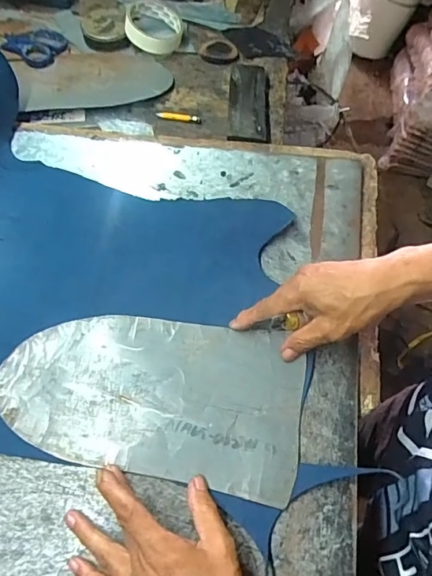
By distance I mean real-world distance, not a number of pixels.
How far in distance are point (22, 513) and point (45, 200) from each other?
13.01 inches

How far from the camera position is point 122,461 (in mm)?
414

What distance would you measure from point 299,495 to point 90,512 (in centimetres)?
18.1

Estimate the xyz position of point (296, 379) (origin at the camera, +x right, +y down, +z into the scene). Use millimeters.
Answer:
(78, 88, 450)

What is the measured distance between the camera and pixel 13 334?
47.4cm

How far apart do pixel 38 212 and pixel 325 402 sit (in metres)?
0.379

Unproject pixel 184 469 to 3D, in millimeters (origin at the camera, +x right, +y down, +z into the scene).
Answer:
(-28, 161, 414)

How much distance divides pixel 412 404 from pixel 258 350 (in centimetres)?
22.5

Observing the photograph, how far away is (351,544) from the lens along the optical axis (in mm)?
386

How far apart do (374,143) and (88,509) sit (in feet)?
5.803

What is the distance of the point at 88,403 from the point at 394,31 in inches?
84.89

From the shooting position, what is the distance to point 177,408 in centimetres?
43.5

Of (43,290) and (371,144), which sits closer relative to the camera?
(43,290)

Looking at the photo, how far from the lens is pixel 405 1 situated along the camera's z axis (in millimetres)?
1894

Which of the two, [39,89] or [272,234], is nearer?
[272,234]

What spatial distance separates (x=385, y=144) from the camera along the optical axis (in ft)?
6.035

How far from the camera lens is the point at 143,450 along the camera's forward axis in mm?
419

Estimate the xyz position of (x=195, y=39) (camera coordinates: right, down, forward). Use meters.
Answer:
(-0.031, -0.383, 0.723)

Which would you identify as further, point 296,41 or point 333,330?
point 296,41

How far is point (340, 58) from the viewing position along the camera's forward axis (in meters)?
1.024

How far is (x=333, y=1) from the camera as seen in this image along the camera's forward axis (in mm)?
999

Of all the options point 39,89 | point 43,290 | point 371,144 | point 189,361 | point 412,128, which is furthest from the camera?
point 371,144

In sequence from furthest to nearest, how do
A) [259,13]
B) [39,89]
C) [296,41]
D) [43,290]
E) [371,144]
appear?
[371,144], [296,41], [259,13], [39,89], [43,290]
